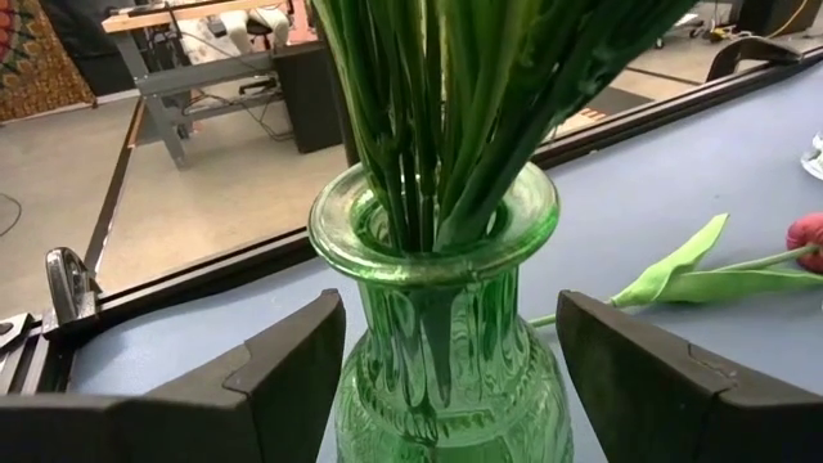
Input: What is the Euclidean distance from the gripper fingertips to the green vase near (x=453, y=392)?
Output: Approx. 0.023 metres
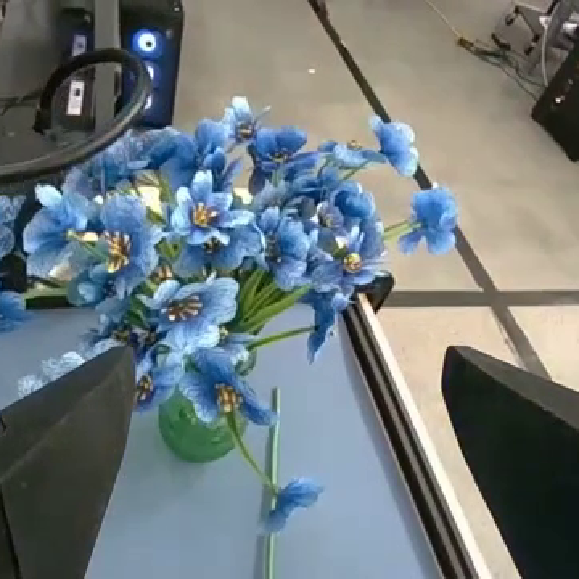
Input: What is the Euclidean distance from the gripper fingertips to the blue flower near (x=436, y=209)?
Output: Approx. 0.218 metres
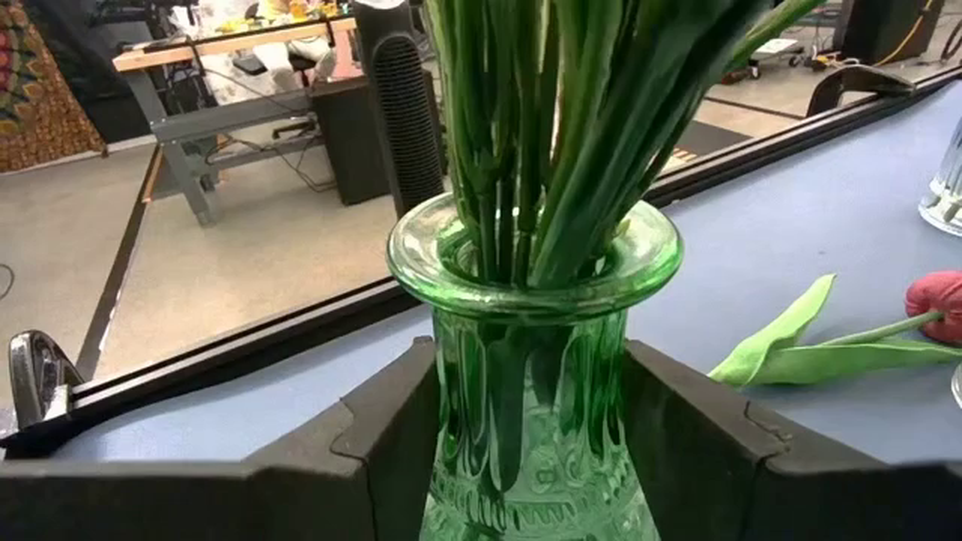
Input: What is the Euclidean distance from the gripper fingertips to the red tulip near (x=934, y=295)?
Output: Approx. 0.228 metres
